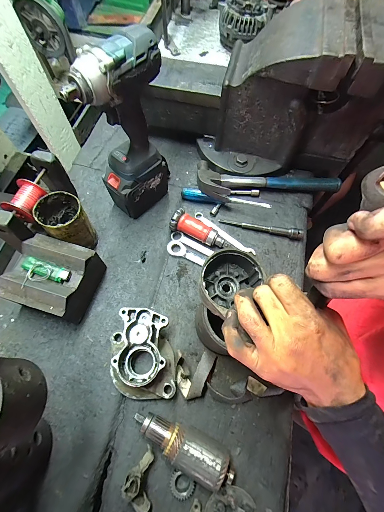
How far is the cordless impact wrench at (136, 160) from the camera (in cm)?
43.3
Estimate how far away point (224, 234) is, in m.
0.526
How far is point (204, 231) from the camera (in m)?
0.487
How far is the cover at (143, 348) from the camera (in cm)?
40.5
